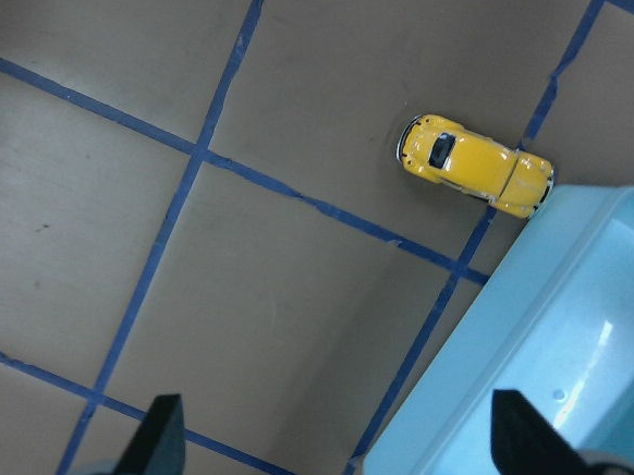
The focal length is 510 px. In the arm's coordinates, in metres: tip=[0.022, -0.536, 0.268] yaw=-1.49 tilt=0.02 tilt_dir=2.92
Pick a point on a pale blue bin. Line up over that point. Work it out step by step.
Pale blue bin: pixel (551, 330)
Spot straight below the gripper: (313, 250)
Offset right in the image ≈ 0.202 m
Offset up in the image ≈ -0.075 m
Image right, in the arm's axes = (cos(yaw), sin(yaw)) = (cos(-1.49), sin(-1.49)) = (0.081, -0.997)
Image up, in the arm's axes = (-sin(yaw), cos(yaw)) = (0.997, 0.081)
Move = offset right × image right + offset up × image up = 0.202 × (0.081, -0.997) + (-0.075) × (0.997, 0.081) = (-0.058, -0.207) m
Target = tip + move = (0.022, -0.536) + (-0.058, -0.207) = (-0.036, -0.743) m
Length of the move = √((-0.058)² + (-0.207)²) = 0.215 m
Lined up already (within 0.02 m)? 0.215 ≥ 0.02, so no
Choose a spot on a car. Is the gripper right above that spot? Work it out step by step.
Car: pixel (438, 150)
Spot straight below the gripper: (313, 250)
Offset right in the image ≈ 0.094 m
Offset up in the image ≈ 0.079 m
Image right, in the arm's axes = (cos(yaw), sin(yaw)) = (cos(-1.49), sin(-1.49)) = (0.081, -0.997)
Image up, in the arm's axes = (-sin(yaw), cos(yaw)) = (0.997, 0.081)
Move = offset right × image right + offset up × image up = 0.094 × (0.081, -0.997) + 0.079 × (0.997, 0.081) = (0.086, -0.087) m
Target = tip + move = (0.022, -0.536) + (0.086, -0.087) = (0.108, -0.623) m
Length of the move = √(0.086² + (-0.087)²) = 0.122 m
Lined up (within 0.02 m)? 0.122 ≥ 0.02, so no
